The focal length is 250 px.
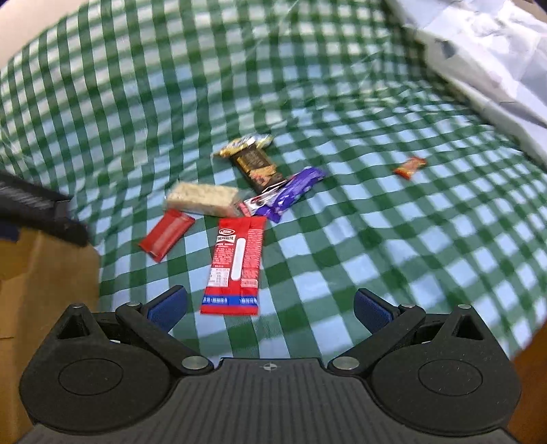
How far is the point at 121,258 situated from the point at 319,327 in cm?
28.0

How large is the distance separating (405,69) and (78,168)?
0.875 metres

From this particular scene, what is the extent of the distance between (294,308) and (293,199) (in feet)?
0.485

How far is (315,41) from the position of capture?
0.464 metres

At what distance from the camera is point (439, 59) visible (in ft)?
1.454

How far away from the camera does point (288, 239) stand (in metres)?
0.303

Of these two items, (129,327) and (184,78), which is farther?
(184,78)

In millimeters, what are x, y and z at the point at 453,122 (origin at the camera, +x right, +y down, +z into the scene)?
(401, -234, 423)

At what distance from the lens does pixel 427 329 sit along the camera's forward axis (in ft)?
0.244

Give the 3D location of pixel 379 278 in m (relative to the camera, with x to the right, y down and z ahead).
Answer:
(0.115, 0.052, 0.250)

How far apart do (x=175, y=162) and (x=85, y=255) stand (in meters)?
0.240

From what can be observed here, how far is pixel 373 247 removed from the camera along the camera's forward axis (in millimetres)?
274

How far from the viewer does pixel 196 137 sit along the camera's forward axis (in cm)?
47.0

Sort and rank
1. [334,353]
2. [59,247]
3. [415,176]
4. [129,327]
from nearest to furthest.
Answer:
[129,327], [334,353], [59,247], [415,176]

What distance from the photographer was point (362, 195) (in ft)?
1.086

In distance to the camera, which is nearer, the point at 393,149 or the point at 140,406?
the point at 140,406

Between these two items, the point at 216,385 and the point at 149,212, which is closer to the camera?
the point at 216,385

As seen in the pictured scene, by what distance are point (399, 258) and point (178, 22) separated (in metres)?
0.579

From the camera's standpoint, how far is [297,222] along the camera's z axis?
318 millimetres

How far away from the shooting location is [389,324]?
7.4 centimetres

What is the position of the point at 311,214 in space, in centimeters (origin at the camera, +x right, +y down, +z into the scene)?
(5.1, -1.9, 32.4)

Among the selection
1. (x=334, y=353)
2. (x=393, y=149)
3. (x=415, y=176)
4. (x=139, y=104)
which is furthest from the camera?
(x=139, y=104)

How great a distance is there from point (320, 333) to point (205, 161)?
0.341m
